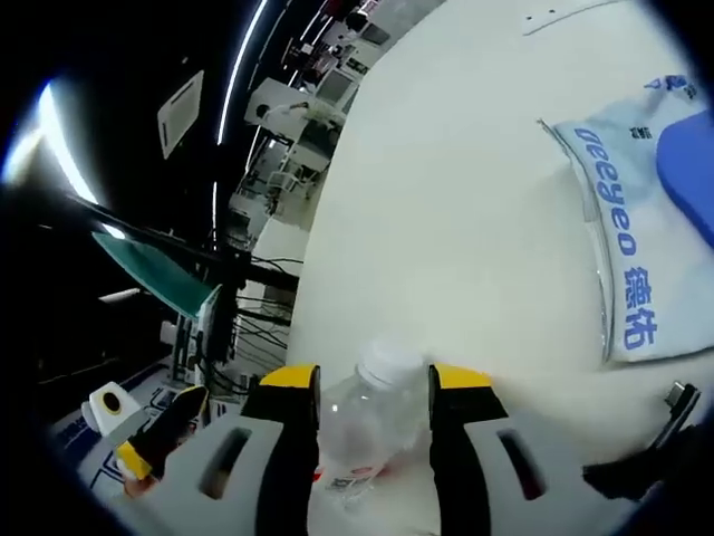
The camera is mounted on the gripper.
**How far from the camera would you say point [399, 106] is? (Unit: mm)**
Estimated at 292 mm.

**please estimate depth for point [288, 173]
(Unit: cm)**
410.2 cm, roughly.

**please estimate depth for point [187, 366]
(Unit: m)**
I'd say 3.055 m.

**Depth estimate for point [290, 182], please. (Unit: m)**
Close to 4.253 m.

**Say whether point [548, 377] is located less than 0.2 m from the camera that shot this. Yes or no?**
yes

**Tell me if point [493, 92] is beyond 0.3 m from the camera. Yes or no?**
no

